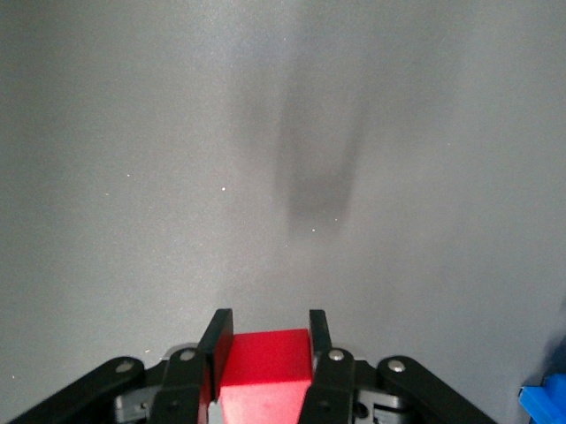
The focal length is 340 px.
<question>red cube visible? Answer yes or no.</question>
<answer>yes</answer>
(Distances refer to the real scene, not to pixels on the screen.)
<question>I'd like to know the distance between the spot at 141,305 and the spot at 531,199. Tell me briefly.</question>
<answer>~29.7 centimeters</answer>
